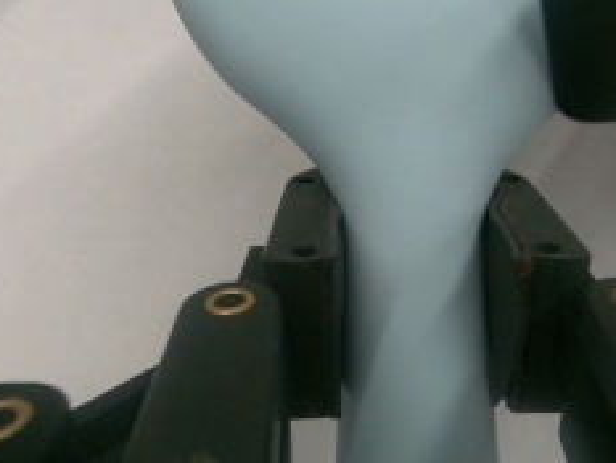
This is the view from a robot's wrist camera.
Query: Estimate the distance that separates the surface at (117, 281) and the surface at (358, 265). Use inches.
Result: 4.4 in
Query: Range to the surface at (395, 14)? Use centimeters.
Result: 7.4 cm
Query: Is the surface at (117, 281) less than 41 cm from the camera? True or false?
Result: true
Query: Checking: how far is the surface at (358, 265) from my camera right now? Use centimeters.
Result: 8.9 cm
